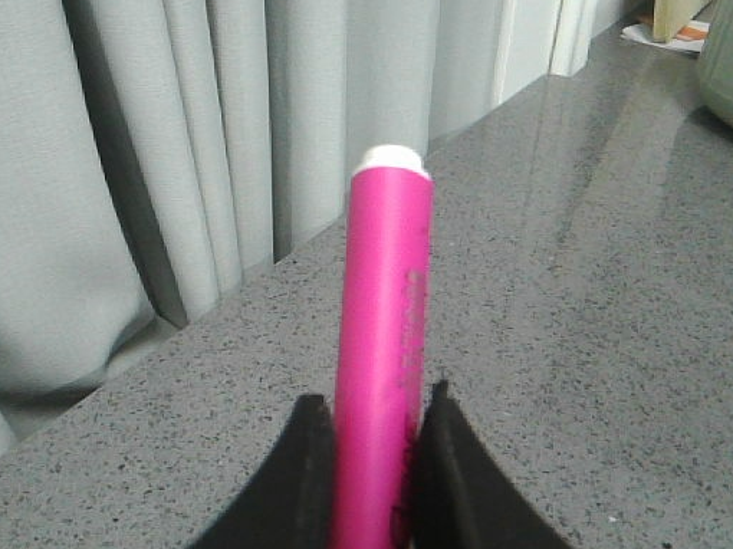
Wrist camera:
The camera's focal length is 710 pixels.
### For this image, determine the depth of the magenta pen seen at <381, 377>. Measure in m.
0.105 meters

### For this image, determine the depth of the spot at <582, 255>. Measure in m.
0.456 meters

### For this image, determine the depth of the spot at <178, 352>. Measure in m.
0.373 meters

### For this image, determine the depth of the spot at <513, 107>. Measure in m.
0.654 meters

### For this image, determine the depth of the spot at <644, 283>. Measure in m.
0.430 meters

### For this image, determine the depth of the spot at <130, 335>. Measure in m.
0.420 meters

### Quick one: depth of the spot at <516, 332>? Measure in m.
0.392 meters

